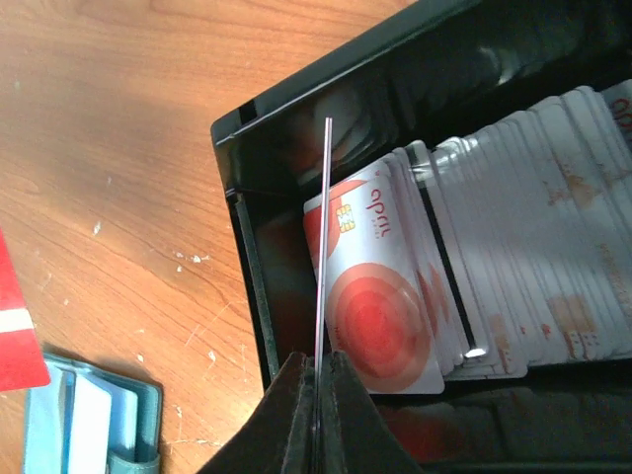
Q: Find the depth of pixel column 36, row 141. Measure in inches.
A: 14.2
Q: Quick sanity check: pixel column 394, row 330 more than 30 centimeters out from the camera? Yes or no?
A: No
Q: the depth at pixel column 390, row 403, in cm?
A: 14.9
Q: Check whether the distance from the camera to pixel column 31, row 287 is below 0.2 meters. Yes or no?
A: No
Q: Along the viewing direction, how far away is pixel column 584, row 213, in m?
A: 0.125
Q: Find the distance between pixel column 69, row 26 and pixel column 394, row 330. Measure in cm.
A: 39.1
